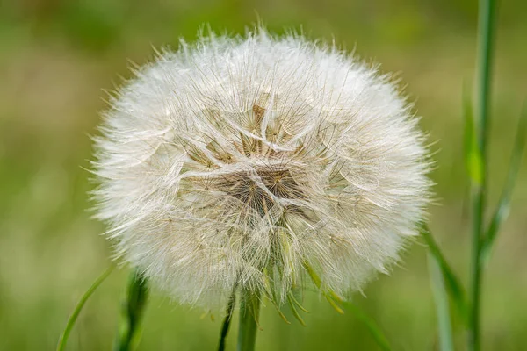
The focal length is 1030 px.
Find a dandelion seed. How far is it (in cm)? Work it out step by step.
Position in the image: (260, 169)
Edge pixels: (94, 167), (426, 169)
Size in the image = √((426 − 94)² + (169 − 167)²) = 332 px
Real size ≈ 8.5 cm
Distance from the camera = focal length × real size ÷ size in the image = 1030 × 8.5 ÷ 332 = 26.4 cm
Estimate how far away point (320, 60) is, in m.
0.276
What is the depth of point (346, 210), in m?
0.262
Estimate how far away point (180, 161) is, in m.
0.261
